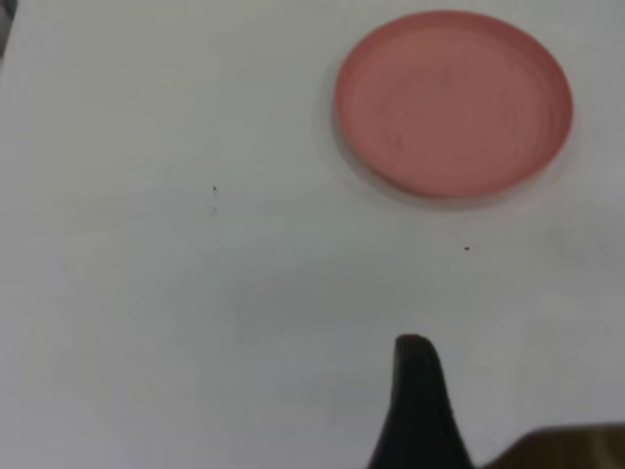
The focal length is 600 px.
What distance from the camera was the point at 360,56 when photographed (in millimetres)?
508

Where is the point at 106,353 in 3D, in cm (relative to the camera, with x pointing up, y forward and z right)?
(-8.2, 44.2, -15.5)

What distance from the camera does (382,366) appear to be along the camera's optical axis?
441 mm

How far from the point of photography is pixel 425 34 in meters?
0.521

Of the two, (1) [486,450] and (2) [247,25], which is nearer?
(1) [486,450]

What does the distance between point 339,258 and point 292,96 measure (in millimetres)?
153

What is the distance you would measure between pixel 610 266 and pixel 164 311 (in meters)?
0.346

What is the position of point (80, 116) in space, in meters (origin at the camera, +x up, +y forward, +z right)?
(0.106, 0.511, -0.202)

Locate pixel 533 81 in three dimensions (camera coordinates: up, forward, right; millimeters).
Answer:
(134, 507, 180)

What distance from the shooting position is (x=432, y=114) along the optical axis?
49.9cm

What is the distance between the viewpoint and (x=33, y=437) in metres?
0.418

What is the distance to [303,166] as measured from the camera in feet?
1.628

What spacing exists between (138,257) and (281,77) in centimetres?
19.8

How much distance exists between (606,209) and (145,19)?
0.430m

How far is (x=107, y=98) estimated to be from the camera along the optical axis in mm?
518

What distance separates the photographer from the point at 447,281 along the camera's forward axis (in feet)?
1.522

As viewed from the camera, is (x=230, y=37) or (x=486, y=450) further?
(x=230, y=37)

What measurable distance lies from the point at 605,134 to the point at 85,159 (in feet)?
1.429

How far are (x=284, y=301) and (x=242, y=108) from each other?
17.4cm

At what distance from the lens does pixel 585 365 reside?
443mm
